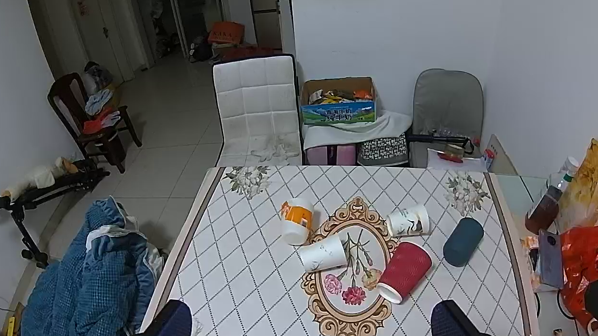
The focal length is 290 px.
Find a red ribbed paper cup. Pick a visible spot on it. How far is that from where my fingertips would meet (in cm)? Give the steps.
Where the fingertips would meet: at (308, 288), depth ~ 13.1 cm
Red ribbed paper cup: at (409, 263), depth ~ 52.4 cm
Ahead = object depth - fingertip depth = 52.4 - 13.1 = 39.3 cm
Right of the fingertips ~ 19.0 cm
Down from the fingertips ~ 6.1 cm
Distance = sqrt(ahead**2 + right**2 + down**2) = sqrt(39.3**2 + 19.0**2 + 6.1**2) = 44.1 cm
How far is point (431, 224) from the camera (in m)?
0.66
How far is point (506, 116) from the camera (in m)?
1.02
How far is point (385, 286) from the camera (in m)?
0.51
